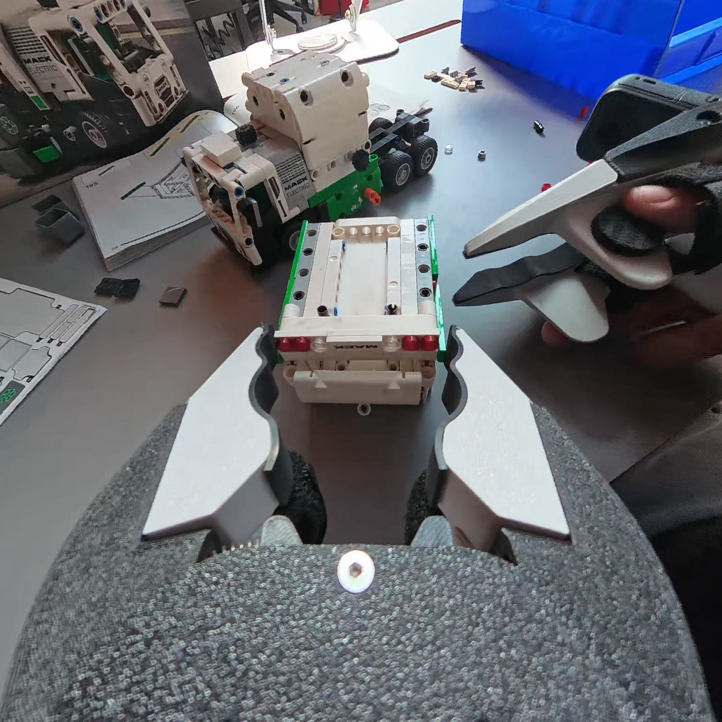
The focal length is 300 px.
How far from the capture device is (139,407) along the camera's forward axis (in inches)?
7.73

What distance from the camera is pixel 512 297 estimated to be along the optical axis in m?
0.178

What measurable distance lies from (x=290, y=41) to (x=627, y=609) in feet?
2.376

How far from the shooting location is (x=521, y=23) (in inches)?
13.87

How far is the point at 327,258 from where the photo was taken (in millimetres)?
168

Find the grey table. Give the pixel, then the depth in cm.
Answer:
(117, 371), 21.2 cm

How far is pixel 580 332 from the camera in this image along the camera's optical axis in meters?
0.159

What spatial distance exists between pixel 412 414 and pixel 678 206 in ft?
0.475

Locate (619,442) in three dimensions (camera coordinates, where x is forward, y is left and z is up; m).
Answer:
(0.159, -0.136, -0.043)

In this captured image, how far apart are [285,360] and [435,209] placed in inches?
8.12

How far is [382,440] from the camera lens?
0.172 m

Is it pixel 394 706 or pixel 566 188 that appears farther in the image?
pixel 566 188

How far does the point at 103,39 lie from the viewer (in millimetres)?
296

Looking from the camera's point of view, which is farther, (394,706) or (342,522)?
(342,522)

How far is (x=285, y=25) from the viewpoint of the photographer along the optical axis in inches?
112.06

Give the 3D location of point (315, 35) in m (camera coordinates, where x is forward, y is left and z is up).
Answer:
(0.478, 0.071, 0.513)

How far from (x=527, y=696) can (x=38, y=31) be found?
51.8cm
